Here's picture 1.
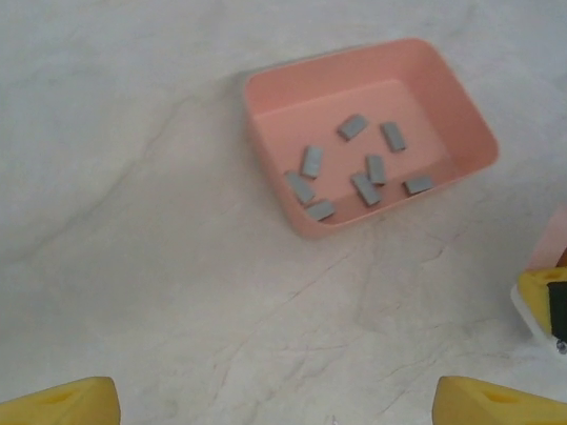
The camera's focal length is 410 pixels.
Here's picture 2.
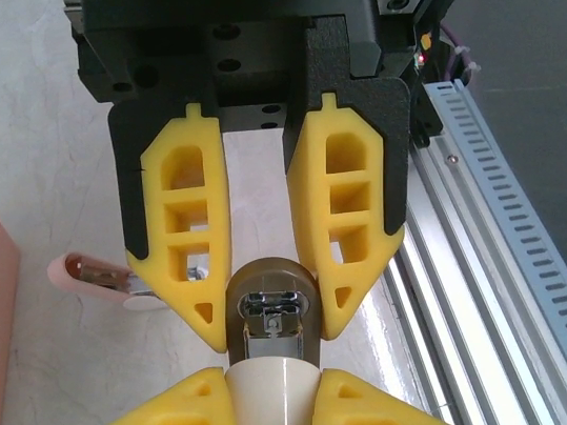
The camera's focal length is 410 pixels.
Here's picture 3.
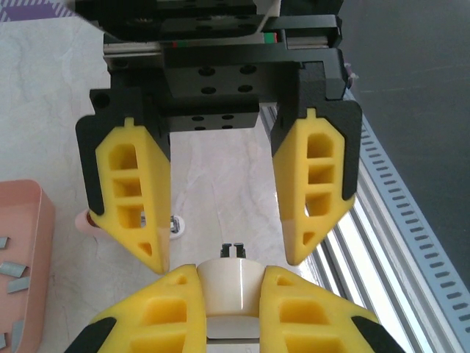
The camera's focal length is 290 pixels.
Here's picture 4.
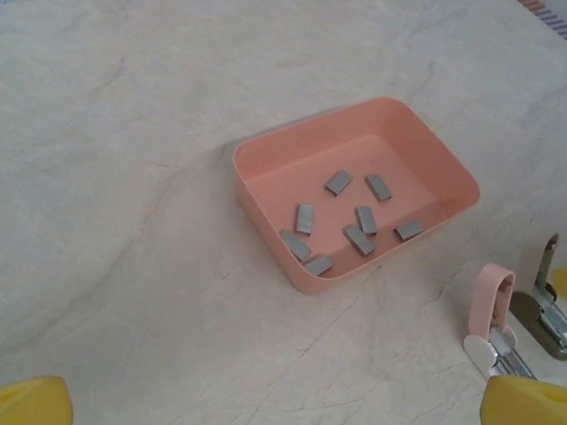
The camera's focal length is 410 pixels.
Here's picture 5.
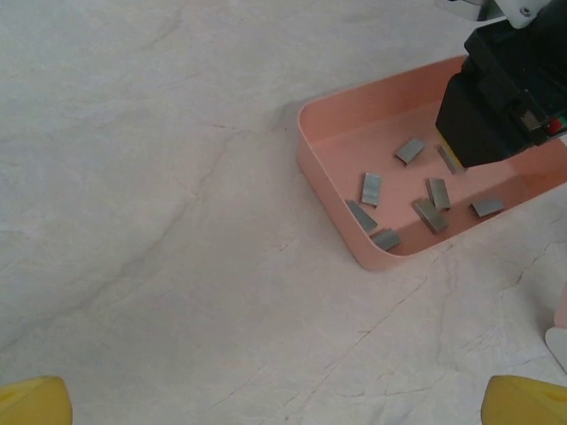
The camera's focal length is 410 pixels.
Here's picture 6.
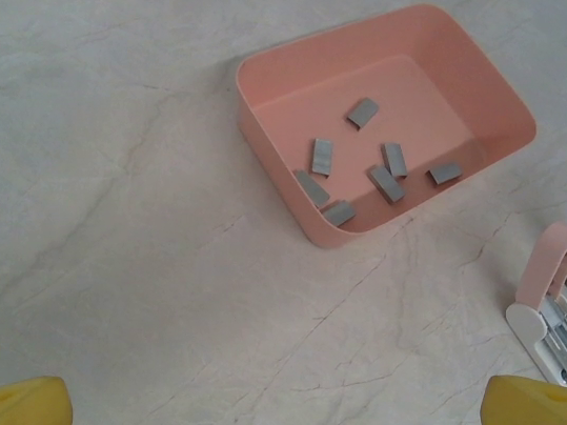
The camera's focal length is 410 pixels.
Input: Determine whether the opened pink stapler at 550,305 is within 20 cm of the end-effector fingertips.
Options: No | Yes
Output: No
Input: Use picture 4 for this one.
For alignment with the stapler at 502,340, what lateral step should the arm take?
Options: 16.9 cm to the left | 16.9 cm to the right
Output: 16.9 cm to the right
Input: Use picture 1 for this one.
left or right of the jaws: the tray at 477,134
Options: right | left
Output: right
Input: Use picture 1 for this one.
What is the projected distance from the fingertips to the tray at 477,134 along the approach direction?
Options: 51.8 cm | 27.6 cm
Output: 27.6 cm
